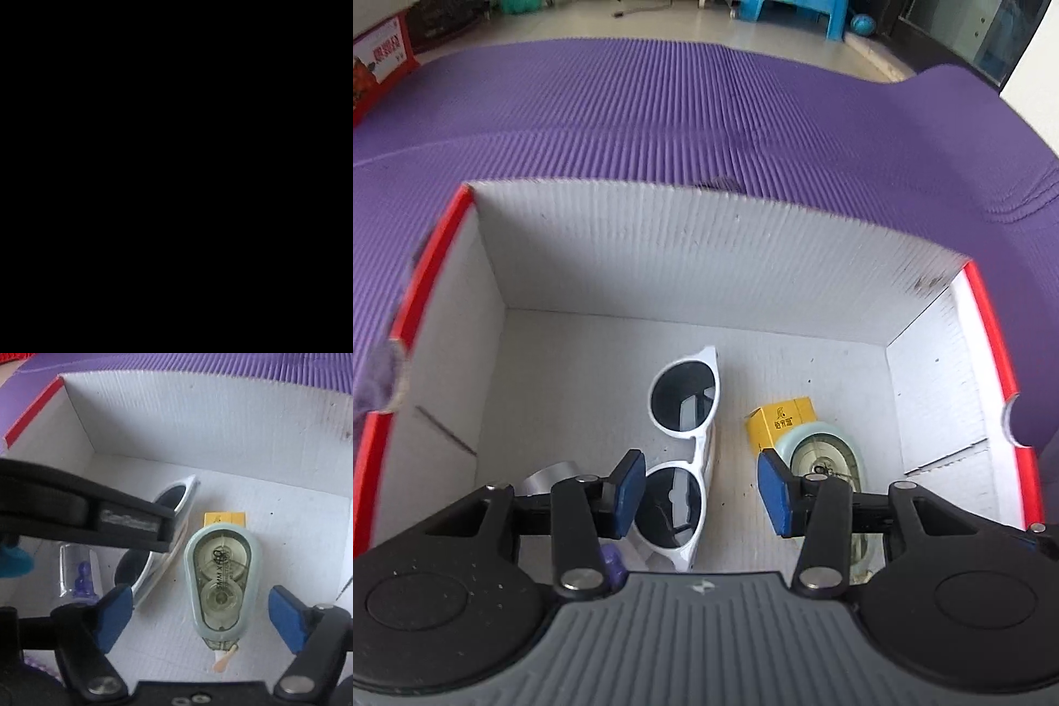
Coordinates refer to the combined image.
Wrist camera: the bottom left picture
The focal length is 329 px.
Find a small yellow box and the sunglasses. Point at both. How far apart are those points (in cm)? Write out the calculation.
Small yellow box: pixel (225, 518), depth ≈ 24.9 cm
Sunglasses: pixel (132, 568), depth ≈ 26.1 cm
Gap across the image ≈ 8.4 cm
Depth gap = 26.1 − 24.9 = 1.2 cm
Distance = √(gap across the image² + depth gap²) = √(8.4² + 1.2²) = 8.5 cm
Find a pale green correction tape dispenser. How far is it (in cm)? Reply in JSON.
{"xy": [222, 580], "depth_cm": 20.9}
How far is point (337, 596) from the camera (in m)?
0.24
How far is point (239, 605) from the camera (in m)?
0.20
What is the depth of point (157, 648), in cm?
23.2
